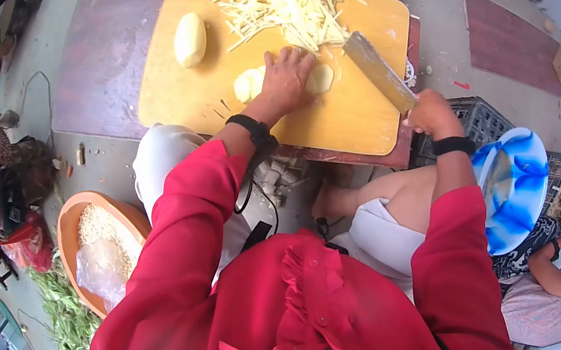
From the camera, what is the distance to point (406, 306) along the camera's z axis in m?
0.232

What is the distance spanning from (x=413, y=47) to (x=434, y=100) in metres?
0.279

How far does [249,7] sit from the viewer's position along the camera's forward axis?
1.561 feet

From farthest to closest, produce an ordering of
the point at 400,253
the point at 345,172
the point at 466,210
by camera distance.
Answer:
the point at 345,172
the point at 400,253
the point at 466,210

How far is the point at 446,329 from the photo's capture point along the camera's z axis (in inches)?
7.65

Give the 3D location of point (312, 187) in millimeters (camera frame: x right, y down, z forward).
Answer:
(103, 41, 836)

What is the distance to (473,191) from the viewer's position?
292 millimetres

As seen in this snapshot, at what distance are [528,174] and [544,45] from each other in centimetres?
99.8

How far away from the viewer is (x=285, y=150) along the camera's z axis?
0.554 meters

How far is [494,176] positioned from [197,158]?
82.8 cm

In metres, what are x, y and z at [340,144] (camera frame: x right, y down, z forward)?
(0.128, -0.066, 0.536)

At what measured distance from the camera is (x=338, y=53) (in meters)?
0.504

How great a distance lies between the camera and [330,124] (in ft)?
1.716

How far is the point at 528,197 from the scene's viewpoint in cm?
55.4

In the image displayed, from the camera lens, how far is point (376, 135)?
1.771 feet

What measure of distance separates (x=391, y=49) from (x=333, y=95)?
190 mm

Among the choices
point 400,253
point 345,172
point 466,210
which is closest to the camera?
point 466,210

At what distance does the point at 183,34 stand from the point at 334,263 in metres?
0.486

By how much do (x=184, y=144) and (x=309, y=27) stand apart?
345 mm

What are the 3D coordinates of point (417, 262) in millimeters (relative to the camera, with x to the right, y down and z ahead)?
(202, 139, 337)

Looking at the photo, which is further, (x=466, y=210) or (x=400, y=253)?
(x=400, y=253)
